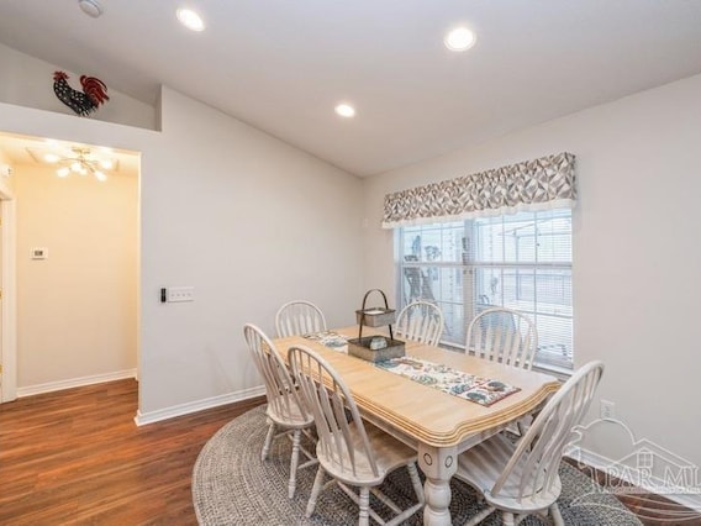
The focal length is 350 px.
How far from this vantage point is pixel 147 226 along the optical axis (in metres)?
2.99

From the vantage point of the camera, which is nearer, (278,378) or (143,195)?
(278,378)

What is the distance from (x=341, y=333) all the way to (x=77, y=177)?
3372 mm

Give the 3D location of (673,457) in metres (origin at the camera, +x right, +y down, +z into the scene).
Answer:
(1.85, 1.11, 2.05)

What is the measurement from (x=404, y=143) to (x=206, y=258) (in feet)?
7.06

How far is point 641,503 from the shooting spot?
2022 millimetres

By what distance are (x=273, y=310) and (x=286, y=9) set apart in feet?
8.61

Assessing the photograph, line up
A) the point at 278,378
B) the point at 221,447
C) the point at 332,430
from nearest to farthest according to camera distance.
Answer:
the point at 332,430 → the point at 278,378 → the point at 221,447

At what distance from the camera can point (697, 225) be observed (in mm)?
1958

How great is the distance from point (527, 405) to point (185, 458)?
2.25 metres

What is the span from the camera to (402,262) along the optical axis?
4.00 m

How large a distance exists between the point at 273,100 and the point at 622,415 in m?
3.42

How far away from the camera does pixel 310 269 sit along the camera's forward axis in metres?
4.00

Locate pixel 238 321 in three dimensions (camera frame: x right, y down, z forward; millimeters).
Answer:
(-1116, 584, 3489)

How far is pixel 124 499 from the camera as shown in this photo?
203 cm

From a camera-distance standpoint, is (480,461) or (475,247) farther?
(475,247)

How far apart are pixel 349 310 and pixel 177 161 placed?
2.47 meters

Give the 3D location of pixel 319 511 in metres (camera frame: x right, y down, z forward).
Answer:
(-0.17, 1.35, 1.90)

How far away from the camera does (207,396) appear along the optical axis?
3.30 metres

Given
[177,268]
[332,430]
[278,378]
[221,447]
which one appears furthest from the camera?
[177,268]

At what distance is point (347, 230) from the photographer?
14.2ft

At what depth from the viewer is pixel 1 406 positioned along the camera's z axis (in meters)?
3.25

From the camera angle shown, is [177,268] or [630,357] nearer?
[630,357]
